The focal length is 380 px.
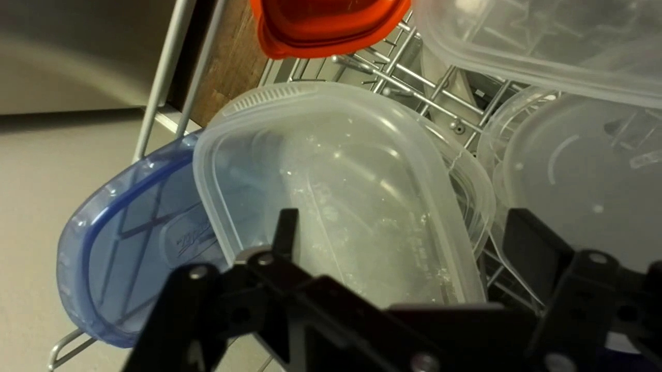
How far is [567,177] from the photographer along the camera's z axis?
191 mm

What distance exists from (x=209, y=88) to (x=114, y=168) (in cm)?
35.7

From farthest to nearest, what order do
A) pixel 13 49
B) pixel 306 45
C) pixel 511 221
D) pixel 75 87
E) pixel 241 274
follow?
1. pixel 75 87
2. pixel 13 49
3. pixel 306 45
4. pixel 511 221
5. pixel 241 274

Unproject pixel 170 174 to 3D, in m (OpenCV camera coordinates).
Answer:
(-0.096, -0.007, 0.223)

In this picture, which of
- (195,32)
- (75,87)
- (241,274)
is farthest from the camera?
(195,32)

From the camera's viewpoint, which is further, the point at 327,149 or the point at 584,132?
the point at 327,149

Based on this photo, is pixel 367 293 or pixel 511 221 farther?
pixel 367 293

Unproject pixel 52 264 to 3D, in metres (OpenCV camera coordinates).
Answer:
(-0.373, 0.103, 0.504)

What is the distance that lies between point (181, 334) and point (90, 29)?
80.2 cm

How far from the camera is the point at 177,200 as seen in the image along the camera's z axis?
24.5 cm

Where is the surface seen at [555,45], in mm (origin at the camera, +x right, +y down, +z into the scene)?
(100, -64, 171)

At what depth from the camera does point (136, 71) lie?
2.754 ft

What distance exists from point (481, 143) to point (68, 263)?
0.24 m

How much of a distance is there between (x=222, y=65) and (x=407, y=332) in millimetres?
985

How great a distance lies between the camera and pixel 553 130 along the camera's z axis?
18.9 cm

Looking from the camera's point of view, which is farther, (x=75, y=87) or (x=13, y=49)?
(x=75, y=87)

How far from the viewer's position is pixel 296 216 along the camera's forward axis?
148 mm

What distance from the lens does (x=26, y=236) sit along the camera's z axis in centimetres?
51.9

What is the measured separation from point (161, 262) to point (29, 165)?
52.6cm

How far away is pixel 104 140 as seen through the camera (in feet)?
2.55

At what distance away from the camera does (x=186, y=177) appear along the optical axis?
236mm

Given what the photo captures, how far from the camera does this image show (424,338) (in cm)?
7.5
